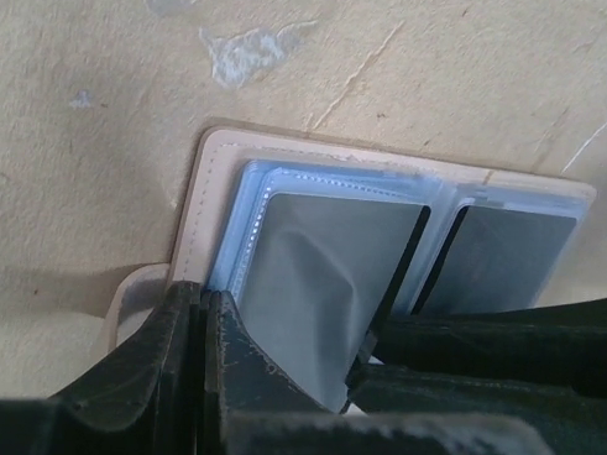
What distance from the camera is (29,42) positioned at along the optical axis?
10.3 centimetres

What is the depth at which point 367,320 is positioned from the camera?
0.191 metres

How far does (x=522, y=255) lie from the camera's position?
0.219 metres

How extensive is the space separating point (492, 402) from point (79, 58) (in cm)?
13.9

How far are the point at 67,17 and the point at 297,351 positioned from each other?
0.125 meters

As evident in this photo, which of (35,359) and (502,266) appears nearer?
(35,359)

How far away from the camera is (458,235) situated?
0.639ft

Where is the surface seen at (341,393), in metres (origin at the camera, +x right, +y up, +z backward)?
(0.013, -0.061, -0.204)

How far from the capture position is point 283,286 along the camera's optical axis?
16.6 cm

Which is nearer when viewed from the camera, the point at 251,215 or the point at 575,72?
the point at 251,215

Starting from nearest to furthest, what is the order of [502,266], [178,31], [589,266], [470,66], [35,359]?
[178,31] → [35,359] → [470,66] → [502,266] → [589,266]

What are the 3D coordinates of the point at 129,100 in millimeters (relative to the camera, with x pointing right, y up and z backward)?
(-41, 30, -119)

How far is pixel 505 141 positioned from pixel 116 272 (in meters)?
0.135

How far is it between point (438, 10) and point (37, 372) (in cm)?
15.1

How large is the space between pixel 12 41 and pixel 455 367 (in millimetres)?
164

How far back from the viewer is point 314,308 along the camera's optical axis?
0.579 ft

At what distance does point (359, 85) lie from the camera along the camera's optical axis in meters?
0.149

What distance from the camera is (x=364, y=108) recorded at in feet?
0.506

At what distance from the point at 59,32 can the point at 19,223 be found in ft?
0.151

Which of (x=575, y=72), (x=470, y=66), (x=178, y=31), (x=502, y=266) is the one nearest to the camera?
(x=178, y=31)

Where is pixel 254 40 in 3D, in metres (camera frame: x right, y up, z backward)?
(-0.012, 0.046, -0.128)

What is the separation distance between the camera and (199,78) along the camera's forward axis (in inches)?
4.95
